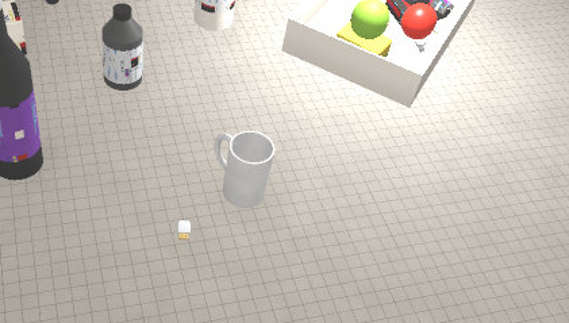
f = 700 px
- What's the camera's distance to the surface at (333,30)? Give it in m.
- The scene depth at the surface at (333,30) is 1.40 metres.
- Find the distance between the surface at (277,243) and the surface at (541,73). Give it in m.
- A string stretched from the surface at (277,243) to the surface at (541,73) would measure 0.70 metres.
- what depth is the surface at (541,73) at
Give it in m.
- The camera sees the surface at (541,73) at a depth of 1.41 metres.
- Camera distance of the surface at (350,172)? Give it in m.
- Looking through the camera, the surface at (350,172) is about 1.15 metres away.
